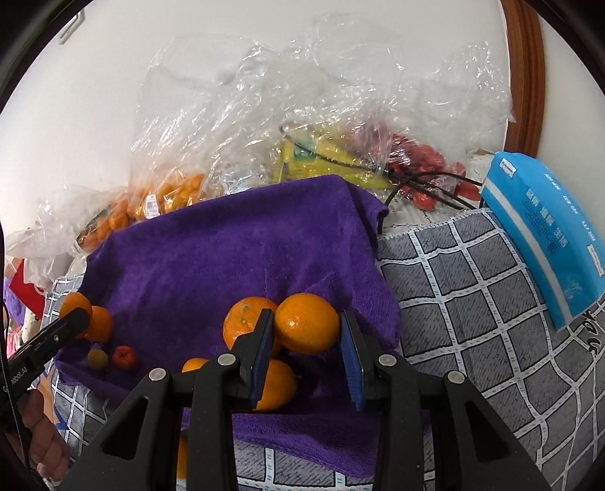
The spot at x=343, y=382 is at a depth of 0.119 m.
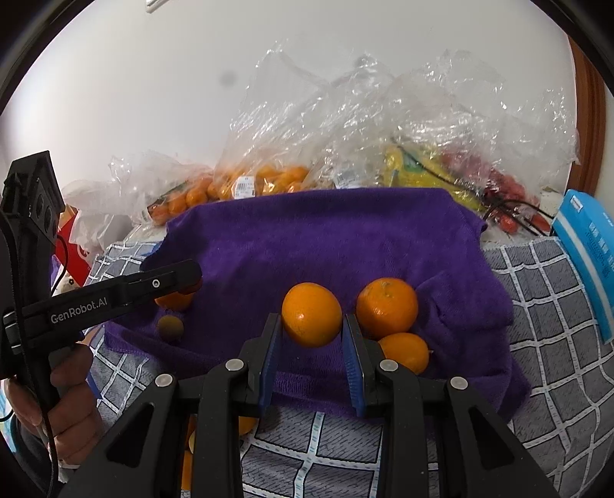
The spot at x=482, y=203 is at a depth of 0.216 m.
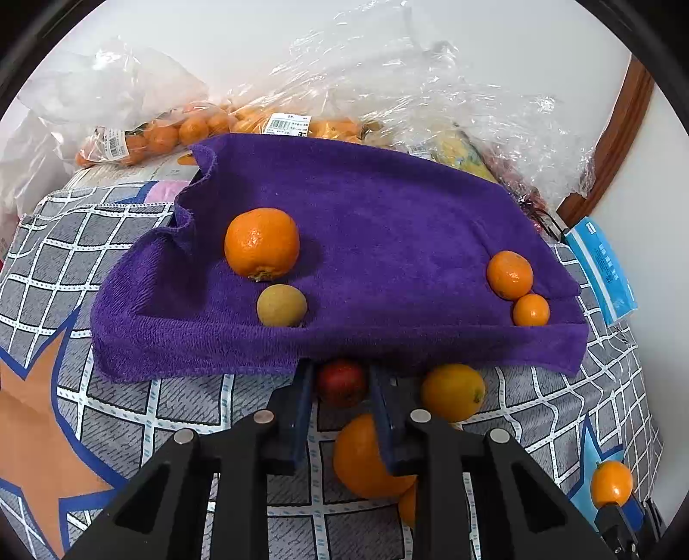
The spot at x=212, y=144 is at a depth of 0.185 m.
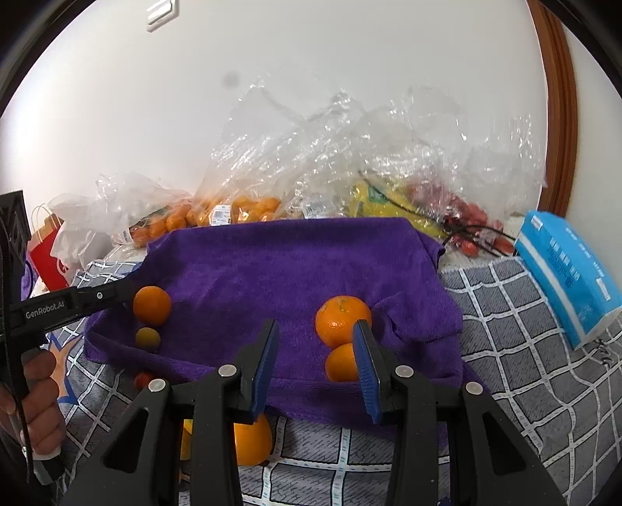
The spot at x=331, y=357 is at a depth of 0.147 m.
